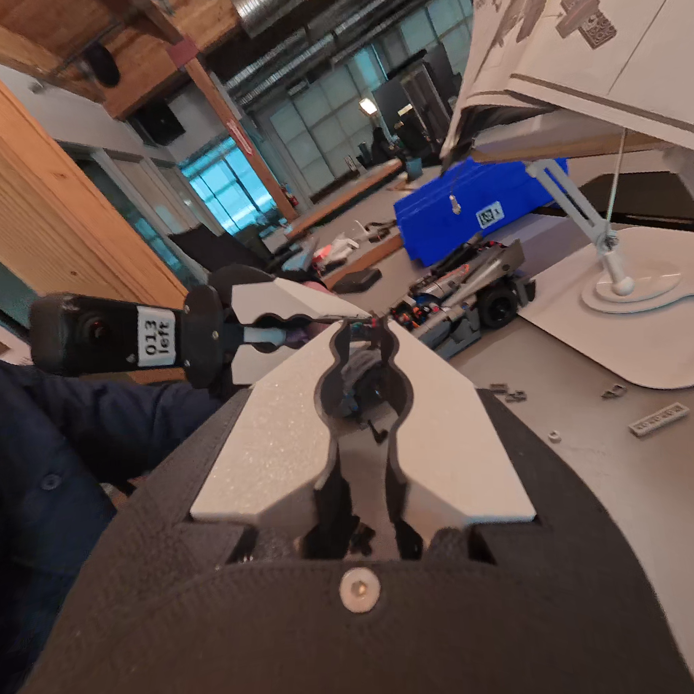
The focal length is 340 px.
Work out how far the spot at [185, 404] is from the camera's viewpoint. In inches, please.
17.6 in

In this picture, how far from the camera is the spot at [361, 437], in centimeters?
35.7 cm

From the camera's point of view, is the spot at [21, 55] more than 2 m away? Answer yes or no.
yes

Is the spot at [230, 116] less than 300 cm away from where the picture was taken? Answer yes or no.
no

